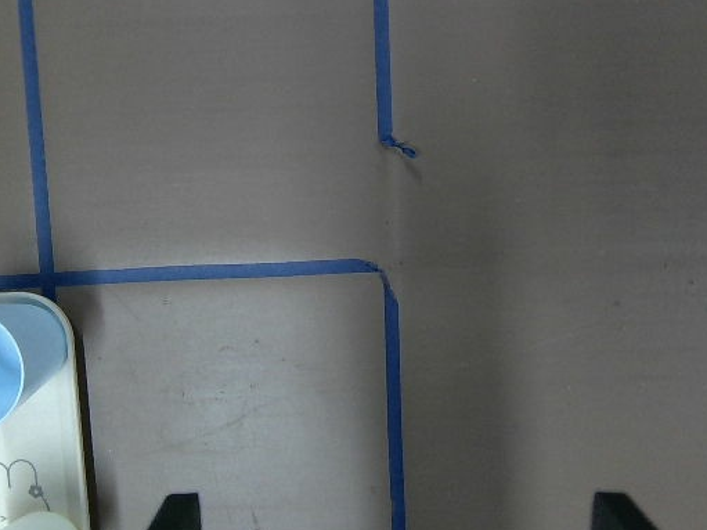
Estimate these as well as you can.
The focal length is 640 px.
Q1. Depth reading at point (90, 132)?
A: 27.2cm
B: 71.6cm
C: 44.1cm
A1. C

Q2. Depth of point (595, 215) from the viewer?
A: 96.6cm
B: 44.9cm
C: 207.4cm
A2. B

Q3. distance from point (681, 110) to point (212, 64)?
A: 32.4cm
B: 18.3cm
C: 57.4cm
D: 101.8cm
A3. A

